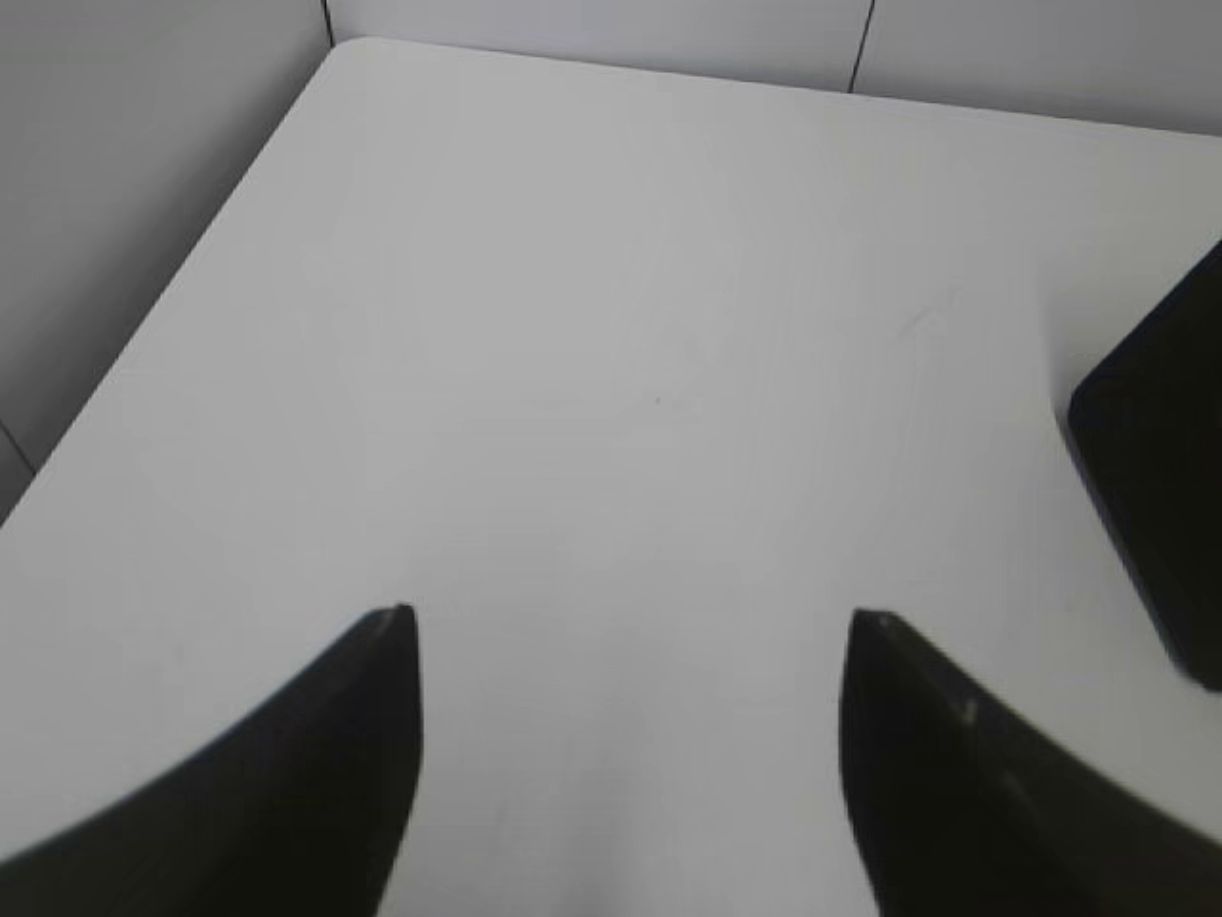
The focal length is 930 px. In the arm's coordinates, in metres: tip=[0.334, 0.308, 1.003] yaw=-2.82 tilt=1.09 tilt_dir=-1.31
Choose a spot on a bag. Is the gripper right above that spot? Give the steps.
Bag: pixel (1165, 497)
Where the gripper would land: below the picture
Gap right in the picture ≈ 0.229 m
Gap up in the picture ≈ 0.168 m
Picture right, in the arm's axes = (cos(yaw), sin(yaw)) = (cos(-2.82), sin(-2.82)) = (-0.949, -0.316)
Picture up, in the arm's axes = (-sin(yaw), cos(yaw)) = (0.316, -0.949)
Move = gap right × picture right + gap up × picture up = 0.229 × (-0.949, -0.316) + 0.168 × (0.316, -0.949) = (-0.164, -0.232) m
New position = tip + move = (0.334, 0.308) + (-0.164, -0.232) = (0.170, 0.076) m
Length of the move = √((-0.164)² + (-0.232)²) = 0.284 m
Lined up (within 0.02 m)? 0.284 ≥ 0.02, so no
